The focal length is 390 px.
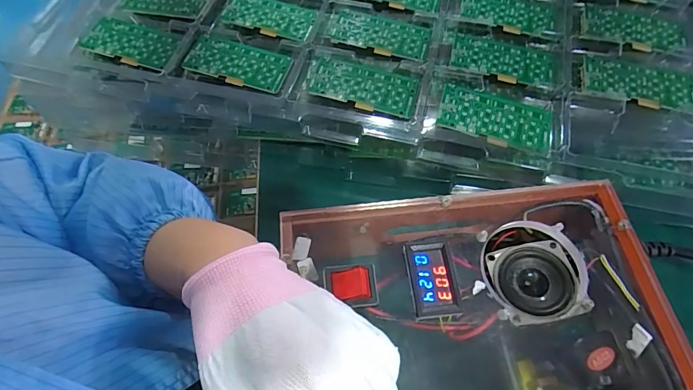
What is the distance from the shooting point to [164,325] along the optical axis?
0.241 metres

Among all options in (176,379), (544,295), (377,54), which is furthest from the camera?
(377,54)

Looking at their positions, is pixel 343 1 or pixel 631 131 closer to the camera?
pixel 631 131

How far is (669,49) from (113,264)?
496 mm

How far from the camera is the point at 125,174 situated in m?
0.268

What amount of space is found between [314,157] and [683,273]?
341 mm

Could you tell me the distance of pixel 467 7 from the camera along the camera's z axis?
40.0cm

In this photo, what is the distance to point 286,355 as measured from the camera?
17.4 cm

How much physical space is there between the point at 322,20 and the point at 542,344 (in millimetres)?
358

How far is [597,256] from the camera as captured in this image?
0.264 meters

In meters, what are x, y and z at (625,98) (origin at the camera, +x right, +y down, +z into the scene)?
(0.240, -0.083, 0.338)

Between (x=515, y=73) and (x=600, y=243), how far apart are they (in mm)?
175

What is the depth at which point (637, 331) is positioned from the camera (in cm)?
23.1

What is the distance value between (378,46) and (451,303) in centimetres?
25.8

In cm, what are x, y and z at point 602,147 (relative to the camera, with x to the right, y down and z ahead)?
(22.8, -4.2, 35.1)

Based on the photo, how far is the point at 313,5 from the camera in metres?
0.422

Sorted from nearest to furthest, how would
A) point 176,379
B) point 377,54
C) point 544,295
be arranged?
point 176,379, point 544,295, point 377,54

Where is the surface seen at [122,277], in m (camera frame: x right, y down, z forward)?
(-0.146, 0.053, 0.255)

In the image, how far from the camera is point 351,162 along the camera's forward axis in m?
0.392

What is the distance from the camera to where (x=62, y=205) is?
270 millimetres

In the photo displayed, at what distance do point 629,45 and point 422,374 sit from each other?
36.3cm

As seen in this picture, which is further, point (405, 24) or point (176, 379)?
point (405, 24)

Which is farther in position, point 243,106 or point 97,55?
point 97,55
